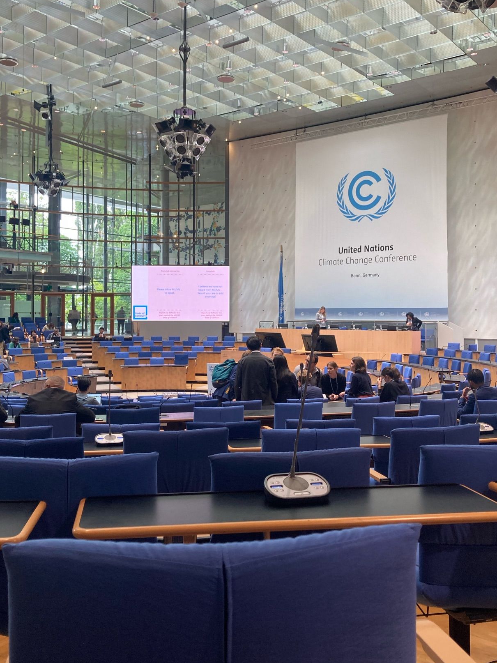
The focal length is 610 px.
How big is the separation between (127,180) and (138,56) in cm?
965

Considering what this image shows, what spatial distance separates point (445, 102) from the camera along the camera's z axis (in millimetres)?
17599

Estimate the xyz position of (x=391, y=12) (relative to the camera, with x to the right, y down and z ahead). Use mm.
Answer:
(3103, -6911, 13014)

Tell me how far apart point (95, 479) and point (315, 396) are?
16.2ft

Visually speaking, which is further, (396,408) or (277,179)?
(277,179)

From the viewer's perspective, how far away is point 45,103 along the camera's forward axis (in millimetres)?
15786

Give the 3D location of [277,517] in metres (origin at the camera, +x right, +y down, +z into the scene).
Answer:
(0.09, 0.59, 1.97)

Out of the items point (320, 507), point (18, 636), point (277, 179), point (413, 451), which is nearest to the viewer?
point (18, 636)

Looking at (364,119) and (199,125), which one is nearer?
(199,125)

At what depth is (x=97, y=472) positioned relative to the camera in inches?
93.0

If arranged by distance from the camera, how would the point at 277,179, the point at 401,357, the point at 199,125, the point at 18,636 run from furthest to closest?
1. the point at 277,179
2. the point at 401,357
3. the point at 199,125
4. the point at 18,636

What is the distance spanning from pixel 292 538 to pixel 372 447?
3032 millimetres

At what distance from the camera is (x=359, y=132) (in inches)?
753

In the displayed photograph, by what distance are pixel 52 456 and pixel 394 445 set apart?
1872mm

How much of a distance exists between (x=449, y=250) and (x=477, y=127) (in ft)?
11.6

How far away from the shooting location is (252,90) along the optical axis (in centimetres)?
1706

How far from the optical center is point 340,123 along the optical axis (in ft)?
64.5

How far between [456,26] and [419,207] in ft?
18.0

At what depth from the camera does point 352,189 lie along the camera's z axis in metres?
19.2

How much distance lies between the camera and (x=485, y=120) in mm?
17079

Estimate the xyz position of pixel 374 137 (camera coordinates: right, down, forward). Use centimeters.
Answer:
(393, -603, 1880)

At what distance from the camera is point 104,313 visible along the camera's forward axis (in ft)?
82.2

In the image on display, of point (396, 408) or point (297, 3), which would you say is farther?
point (297, 3)
